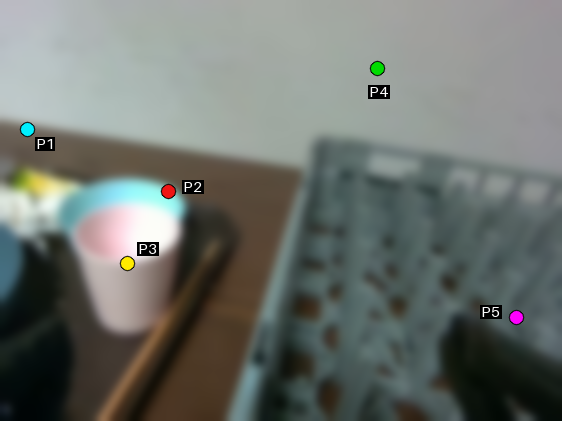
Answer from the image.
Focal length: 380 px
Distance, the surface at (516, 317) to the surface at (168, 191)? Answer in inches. 13.8
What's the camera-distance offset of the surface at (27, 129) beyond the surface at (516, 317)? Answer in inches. 10.2
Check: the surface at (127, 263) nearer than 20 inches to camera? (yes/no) yes
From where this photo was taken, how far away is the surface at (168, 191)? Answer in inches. 15.3
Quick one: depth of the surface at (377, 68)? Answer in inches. 21.4
